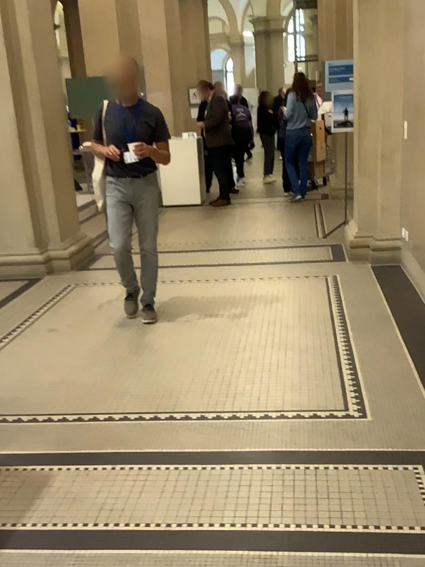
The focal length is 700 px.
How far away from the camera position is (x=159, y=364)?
4.15m

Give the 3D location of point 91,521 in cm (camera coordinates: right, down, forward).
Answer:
(-46, 91, 260)

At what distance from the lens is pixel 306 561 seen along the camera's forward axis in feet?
7.54

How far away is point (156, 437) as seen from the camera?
3.27 meters

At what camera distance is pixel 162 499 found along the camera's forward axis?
108 inches

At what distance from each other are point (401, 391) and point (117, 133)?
2573 millimetres

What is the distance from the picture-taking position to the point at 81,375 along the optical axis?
13.4 ft

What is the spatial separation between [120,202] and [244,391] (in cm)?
185

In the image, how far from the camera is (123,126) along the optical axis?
15.8ft

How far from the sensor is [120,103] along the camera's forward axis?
4.83m

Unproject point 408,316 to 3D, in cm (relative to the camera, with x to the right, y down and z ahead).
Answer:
(134, 22, 476)

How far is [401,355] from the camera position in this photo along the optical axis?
13.3ft

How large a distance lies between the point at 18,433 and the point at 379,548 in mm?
1846

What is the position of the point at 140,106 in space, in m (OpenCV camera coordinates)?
(-0.49, -1.20, 4.86)

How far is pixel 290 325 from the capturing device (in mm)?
4689

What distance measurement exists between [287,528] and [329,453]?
0.60m
